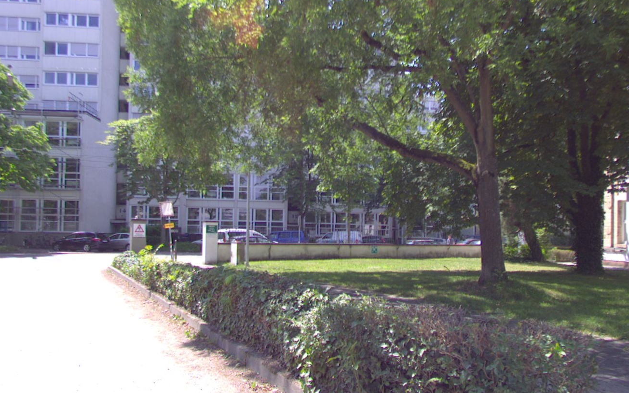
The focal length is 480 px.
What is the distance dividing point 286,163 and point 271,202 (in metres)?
36.5

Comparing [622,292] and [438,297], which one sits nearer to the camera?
[438,297]

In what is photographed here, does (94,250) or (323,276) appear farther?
(94,250)

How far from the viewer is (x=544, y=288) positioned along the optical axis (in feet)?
33.7

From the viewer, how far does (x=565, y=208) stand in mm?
14855

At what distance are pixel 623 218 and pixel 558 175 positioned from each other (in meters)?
15.0

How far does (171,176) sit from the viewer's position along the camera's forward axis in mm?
38901

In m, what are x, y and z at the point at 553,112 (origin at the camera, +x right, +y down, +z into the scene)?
(6.73, -2.30, 13.51)

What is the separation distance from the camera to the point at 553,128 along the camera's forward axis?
14670 millimetres

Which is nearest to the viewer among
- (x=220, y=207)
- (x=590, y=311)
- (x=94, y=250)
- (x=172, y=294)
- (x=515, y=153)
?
(x=590, y=311)

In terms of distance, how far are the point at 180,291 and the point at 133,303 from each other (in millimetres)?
2068

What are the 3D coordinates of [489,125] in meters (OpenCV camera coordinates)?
(3.78, -1.49, 10.40)

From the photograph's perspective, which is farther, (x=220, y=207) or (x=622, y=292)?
(x=220, y=207)

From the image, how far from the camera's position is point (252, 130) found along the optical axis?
16738 millimetres

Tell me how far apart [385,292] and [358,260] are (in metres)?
14.6

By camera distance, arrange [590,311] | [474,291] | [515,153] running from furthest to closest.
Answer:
[515,153]
[474,291]
[590,311]

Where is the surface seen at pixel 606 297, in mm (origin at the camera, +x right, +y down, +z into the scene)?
(5850, 1959, 9428)

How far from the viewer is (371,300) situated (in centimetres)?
884

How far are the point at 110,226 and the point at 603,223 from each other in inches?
1813

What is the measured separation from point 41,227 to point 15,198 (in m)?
3.34

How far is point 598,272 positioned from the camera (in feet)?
50.3

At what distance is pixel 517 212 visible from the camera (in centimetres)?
1443

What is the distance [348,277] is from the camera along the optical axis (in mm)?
13789
